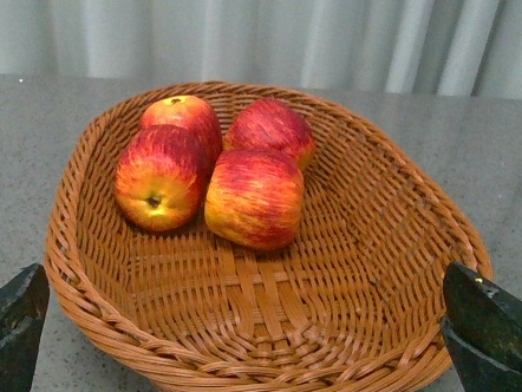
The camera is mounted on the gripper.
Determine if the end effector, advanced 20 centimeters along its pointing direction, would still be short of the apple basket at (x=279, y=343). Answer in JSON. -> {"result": false}
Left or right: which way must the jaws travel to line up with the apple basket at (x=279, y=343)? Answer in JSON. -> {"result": "right"}
